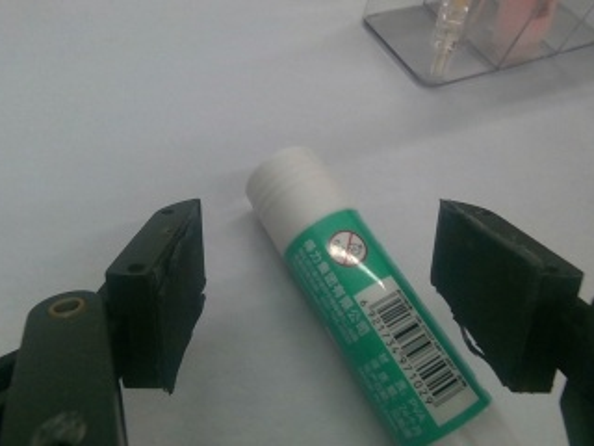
[INFO] distance camera to the glue stick at (x=368, y=307) (mm): 98
[INFO] distance camera to point (x=529, y=65) (mm): 206
[INFO] distance camera to point (x=143, y=274) (mm): 62
[INFO] distance camera to point (x=227, y=19) (mm): 194
[INFO] distance camera to point (x=437, y=69) (mm): 179
[INFO] distance camera to point (x=127, y=75) (mm): 164
[INFO] point (x=275, y=99) or point (x=461, y=266) nearer camera: point (x=461, y=266)
